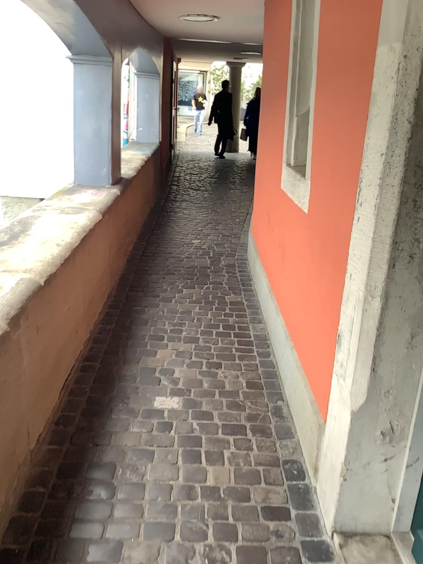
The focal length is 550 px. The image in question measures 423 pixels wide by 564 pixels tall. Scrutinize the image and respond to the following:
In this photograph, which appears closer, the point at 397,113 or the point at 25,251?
the point at 397,113

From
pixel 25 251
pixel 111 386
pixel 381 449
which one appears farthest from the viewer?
pixel 111 386

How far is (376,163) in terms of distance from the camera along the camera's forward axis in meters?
1.44

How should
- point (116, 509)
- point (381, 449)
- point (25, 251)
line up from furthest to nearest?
point (25, 251)
point (116, 509)
point (381, 449)

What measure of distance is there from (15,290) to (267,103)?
8.50ft

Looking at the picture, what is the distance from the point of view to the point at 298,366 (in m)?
2.30

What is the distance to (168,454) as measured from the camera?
211cm

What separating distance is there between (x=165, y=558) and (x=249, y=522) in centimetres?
30

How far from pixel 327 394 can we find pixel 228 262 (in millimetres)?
2547

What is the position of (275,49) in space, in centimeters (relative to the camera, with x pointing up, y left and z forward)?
(153, -42, 365)

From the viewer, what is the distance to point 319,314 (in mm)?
2159

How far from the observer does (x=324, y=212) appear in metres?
2.09

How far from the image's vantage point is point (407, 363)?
1.56 meters

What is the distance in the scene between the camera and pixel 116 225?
3815 mm

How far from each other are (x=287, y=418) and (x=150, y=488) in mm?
654

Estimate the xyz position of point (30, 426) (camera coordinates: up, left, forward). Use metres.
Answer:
(-0.51, 0.64, 1.95)

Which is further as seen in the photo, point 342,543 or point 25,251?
point 25,251

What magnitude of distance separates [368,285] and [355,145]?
0.49 metres

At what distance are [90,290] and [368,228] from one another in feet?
5.96

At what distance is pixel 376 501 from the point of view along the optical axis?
5.58 ft

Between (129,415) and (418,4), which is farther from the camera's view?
(129,415)

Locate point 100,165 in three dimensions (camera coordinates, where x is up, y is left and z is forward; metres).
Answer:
(0.84, 0.80, 4.04)

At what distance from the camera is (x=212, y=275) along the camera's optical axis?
13.8ft
